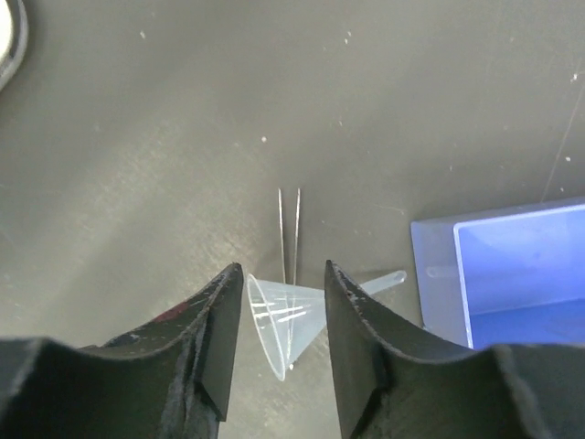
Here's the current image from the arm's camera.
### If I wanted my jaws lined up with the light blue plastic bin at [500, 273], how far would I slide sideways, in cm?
14.5 cm right.

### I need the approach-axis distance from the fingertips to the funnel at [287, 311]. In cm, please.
2.9 cm.

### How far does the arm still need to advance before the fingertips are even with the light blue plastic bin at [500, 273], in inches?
1.9 in.

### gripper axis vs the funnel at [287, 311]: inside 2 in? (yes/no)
No.

